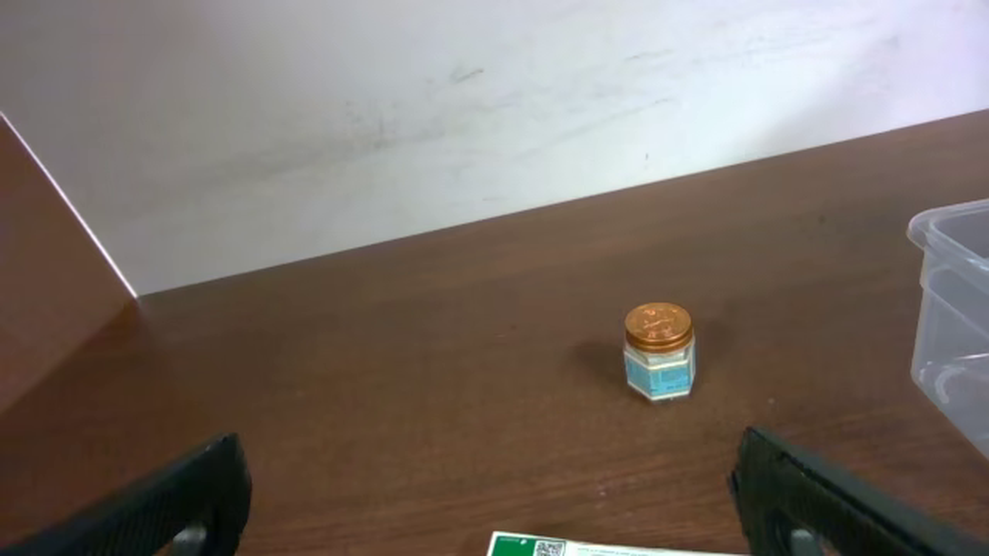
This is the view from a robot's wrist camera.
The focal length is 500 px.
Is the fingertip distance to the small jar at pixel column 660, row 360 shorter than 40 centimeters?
Yes.

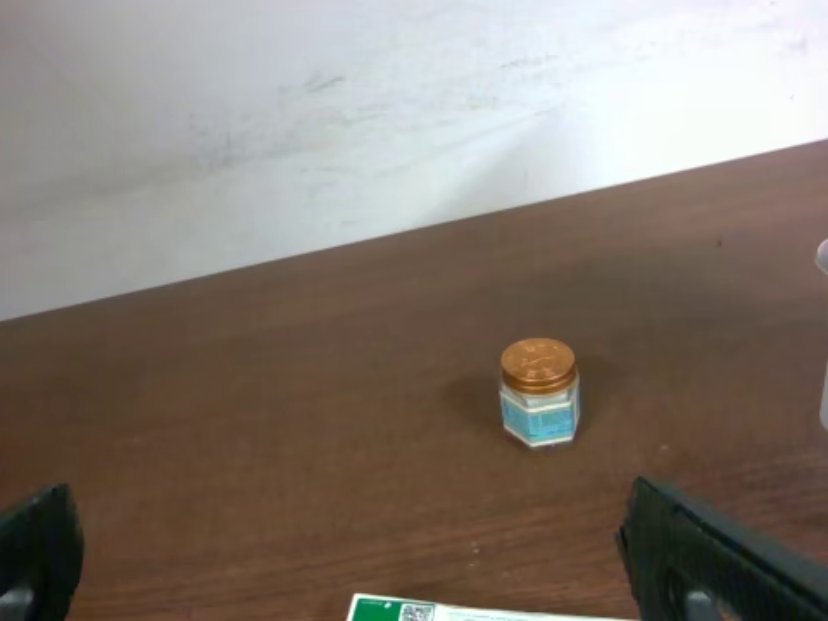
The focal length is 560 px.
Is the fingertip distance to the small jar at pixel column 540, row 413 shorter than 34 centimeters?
Yes.

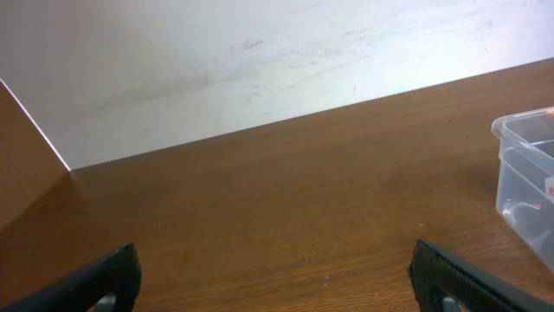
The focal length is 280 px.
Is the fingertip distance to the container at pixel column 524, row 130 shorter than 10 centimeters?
No.

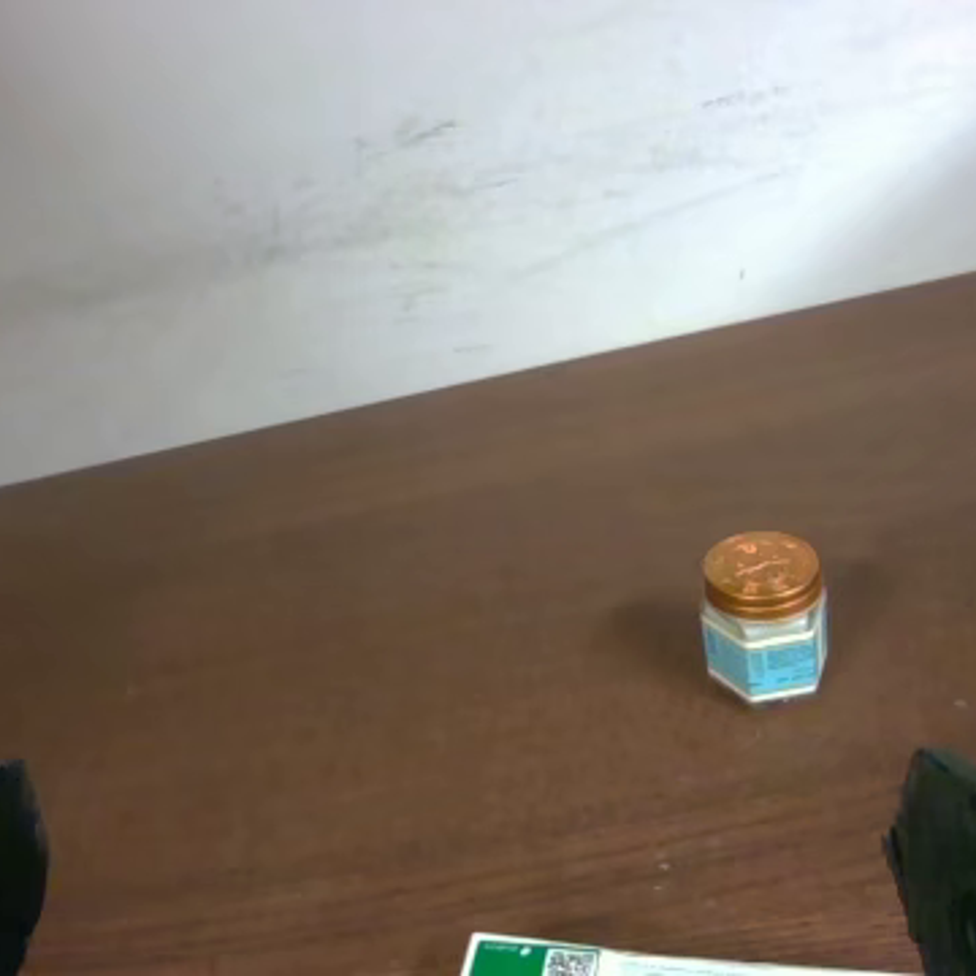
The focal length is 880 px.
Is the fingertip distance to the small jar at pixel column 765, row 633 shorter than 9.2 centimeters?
No.

